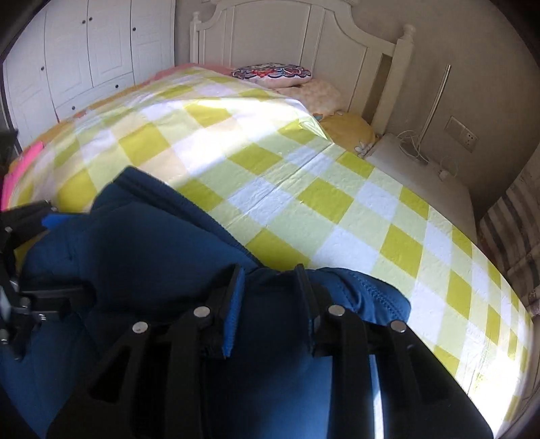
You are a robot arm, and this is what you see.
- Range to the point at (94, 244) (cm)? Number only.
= 10.6
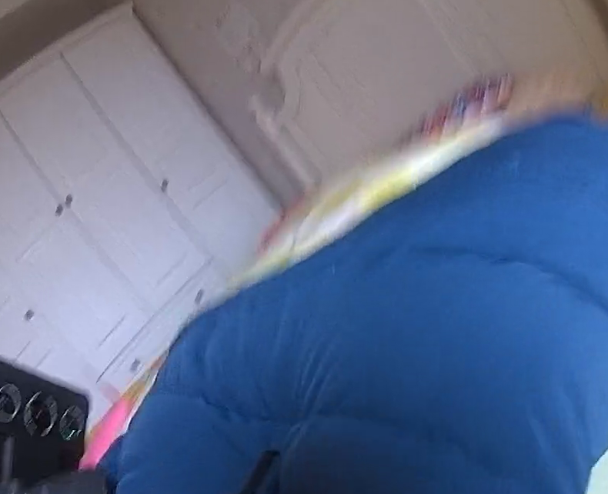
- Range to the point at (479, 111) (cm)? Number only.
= 103.7
